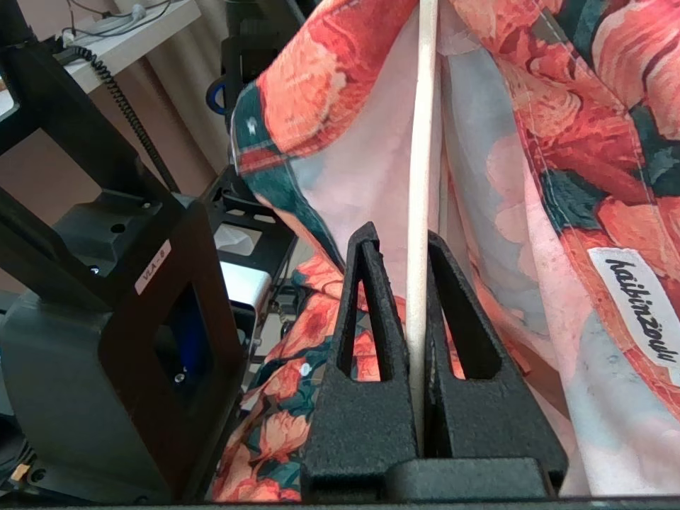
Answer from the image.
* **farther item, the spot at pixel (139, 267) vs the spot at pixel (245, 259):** The spot at pixel (245, 259)
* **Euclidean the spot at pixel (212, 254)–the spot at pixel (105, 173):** 109 mm
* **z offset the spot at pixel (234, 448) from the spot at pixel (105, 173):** 147 mm
